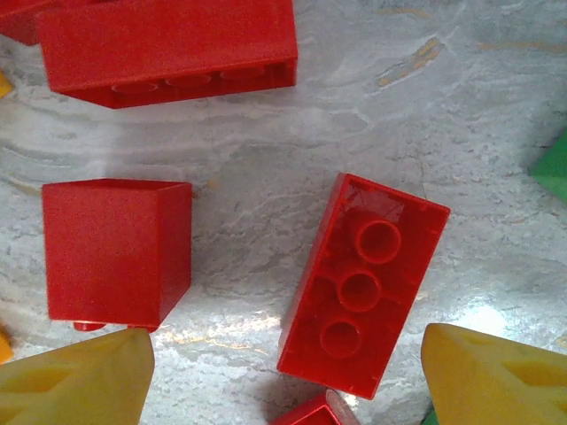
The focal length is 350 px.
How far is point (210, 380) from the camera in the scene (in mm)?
132

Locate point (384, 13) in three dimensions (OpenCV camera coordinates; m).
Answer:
(0.032, -0.065, 0.111)

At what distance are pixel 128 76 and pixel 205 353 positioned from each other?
0.099 meters

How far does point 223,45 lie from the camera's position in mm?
84

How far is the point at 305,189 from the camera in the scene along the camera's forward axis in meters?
0.120

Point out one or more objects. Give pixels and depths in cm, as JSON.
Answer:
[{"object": "upturned red brick", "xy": [363, 283], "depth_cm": 10.6}]

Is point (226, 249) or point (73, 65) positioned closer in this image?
point (73, 65)

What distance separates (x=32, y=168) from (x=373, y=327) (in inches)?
5.04

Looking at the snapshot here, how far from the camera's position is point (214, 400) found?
0.133 metres

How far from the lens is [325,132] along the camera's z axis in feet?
0.385

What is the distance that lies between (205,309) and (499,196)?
0.112 meters

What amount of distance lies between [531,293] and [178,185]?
0.129 m

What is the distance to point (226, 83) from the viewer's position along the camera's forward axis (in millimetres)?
107

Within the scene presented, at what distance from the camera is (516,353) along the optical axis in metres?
0.072

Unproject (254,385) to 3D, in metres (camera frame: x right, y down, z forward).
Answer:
(-0.012, 0.066, 0.132)

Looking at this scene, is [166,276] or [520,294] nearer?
[166,276]

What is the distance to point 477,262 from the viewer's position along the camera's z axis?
123mm

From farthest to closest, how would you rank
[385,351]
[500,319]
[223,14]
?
[500,319], [385,351], [223,14]
